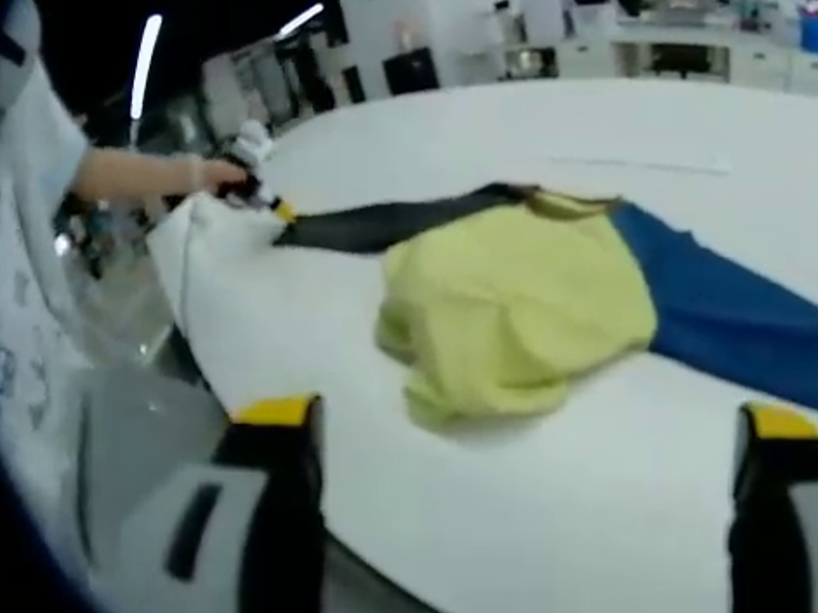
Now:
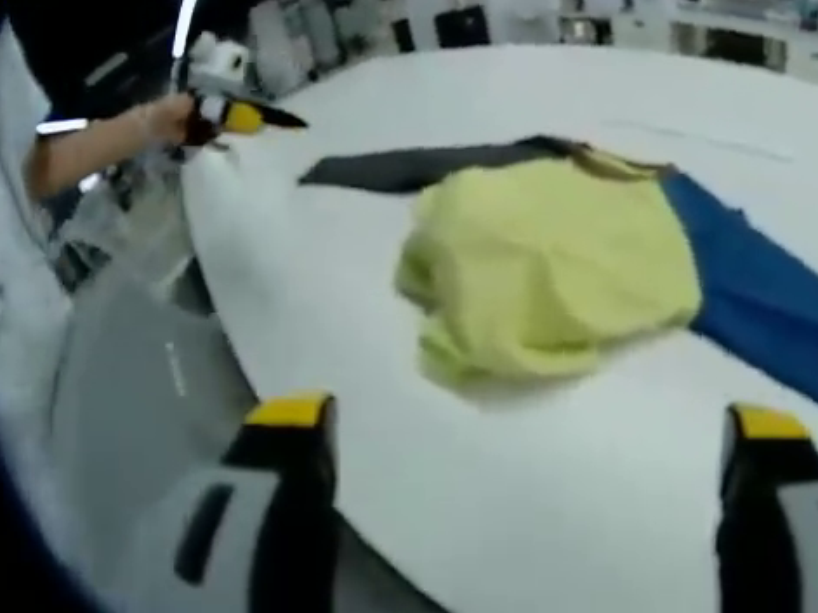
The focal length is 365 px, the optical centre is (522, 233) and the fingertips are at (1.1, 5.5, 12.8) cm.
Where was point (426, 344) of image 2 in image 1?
[410, 395]
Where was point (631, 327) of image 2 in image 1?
[594, 360]
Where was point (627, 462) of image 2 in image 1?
[606, 477]
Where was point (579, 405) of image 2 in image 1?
[553, 434]
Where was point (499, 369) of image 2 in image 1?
[478, 411]
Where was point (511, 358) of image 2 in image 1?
[488, 400]
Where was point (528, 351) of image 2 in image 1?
[503, 391]
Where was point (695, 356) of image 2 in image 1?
[656, 376]
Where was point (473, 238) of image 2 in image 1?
[441, 294]
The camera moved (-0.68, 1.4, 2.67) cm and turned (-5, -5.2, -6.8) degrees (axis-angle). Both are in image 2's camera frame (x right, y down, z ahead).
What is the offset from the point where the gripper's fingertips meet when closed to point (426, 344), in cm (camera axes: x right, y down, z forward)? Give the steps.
Same point in image 1: (410, 395)
Lens distortion: too large to triangulate
Estimated depth ≈ 23.5 cm
Right of the camera ≈ -6.6 cm
Down from the camera ≈ 7.6 cm
From the fingertips = (right, down, depth) - fingertips = (-6.6, 7.6, 23.5) - (1.1, 5.5, 12.8) = (-7.7, 2.1, 10.7) cm
Is that point where the fingertips would close? no
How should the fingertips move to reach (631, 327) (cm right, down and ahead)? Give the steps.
Same point in image 1: (594, 360)
Lens distortion: too large to triangulate
Estimated depth ≈ 23.3 cm
Right of the camera ≈ 7.3 cm
Down from the camera ≈ 6.3 cm
From the fingertips = (right, down, depth) - fingertips = (7.3, 6.3, 23.3) - (1.1, 5.5, 12.8) = (6.2, 0.8, 10.5) cm
Is that point where the fingertips would close? no
